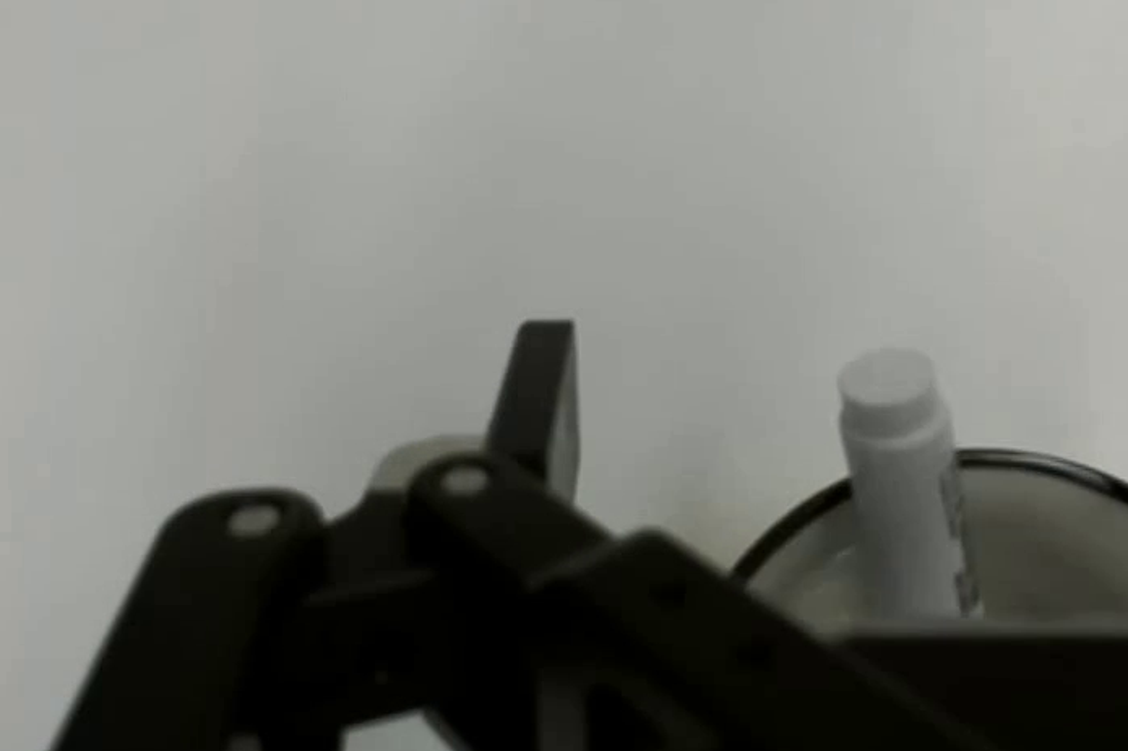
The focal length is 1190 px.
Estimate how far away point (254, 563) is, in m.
0.101
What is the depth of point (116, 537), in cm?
26.2
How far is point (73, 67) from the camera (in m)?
0.305
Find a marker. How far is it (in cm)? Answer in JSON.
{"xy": [914, 571], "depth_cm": 16.3}
